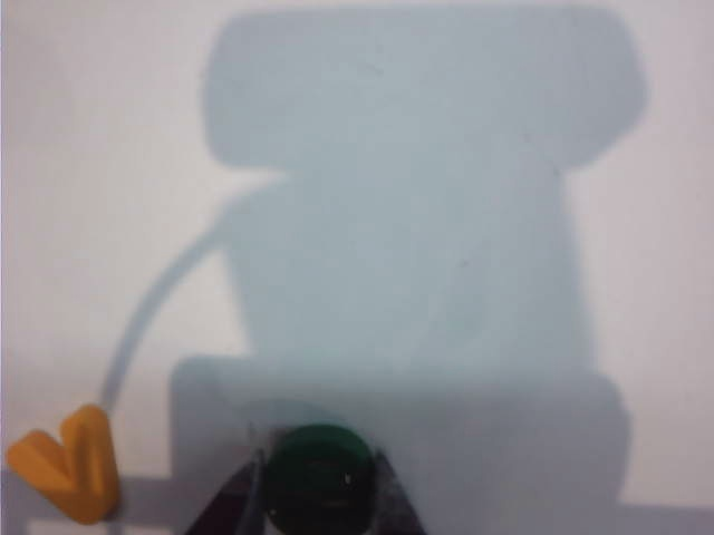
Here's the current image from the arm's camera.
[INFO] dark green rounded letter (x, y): column 321, row 478
